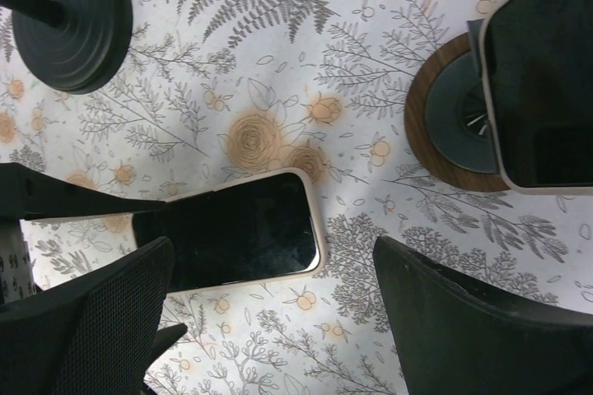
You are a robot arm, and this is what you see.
> Is the gap between the fingertips and the round brown-edged disc smaller than 31 centimeters? Format: JSON
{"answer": true}
> distance from fingertips to the phone stand at (72,33), in centimeters? Round it. Format: JSON
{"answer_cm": 25}
